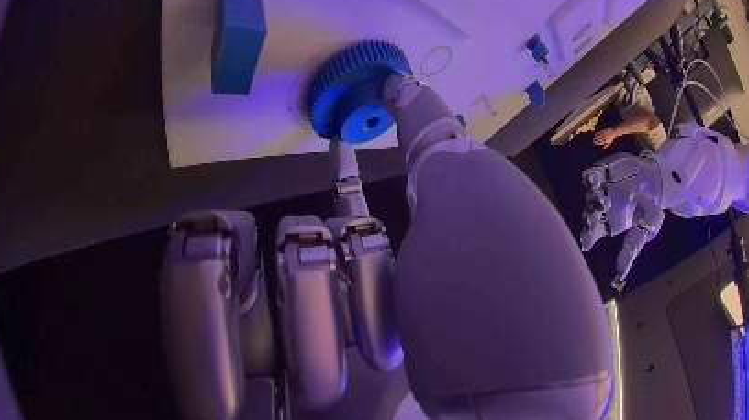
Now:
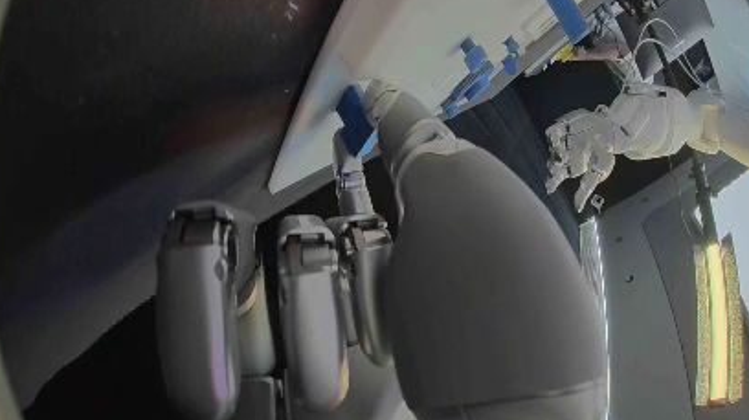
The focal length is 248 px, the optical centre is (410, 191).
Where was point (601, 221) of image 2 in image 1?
[621, 305]
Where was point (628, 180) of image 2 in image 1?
[652, 262]
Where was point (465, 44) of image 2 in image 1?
out of view
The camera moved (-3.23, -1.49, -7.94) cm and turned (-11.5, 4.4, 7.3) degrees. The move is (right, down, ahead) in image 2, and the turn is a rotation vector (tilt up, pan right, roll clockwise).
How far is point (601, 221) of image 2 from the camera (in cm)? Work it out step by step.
In image 1: (621, 305)
Lens distortion: too large to triangulate
Estimated depth: about 236.8 cm
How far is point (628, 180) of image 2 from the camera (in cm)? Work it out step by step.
In image 1: (652, 262)
Lens distortion: too large to triangulate
Estimated depth: about 222.8 cm
